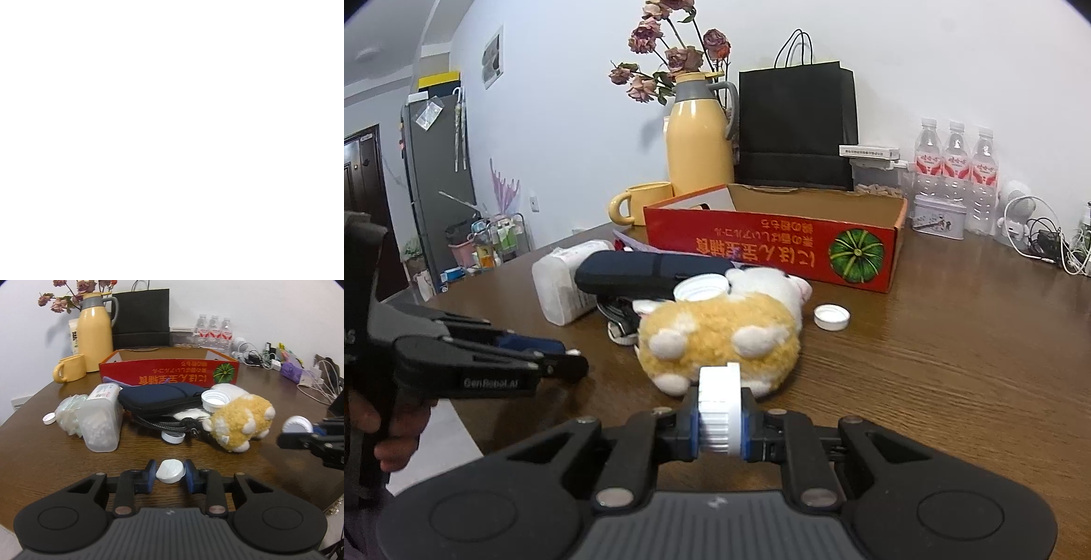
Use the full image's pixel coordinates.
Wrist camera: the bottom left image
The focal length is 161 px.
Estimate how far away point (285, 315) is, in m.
0.607
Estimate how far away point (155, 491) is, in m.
0.147
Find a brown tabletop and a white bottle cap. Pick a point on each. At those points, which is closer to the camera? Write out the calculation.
Brown tabletop: at (54, 457), depth: about 17.5 cm
White bottle cap: at (170, 471), depth: about 15.2 cm
Compare the depths: 15.2 < 17.5
Closer: white bottle cap
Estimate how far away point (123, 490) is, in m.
0.075
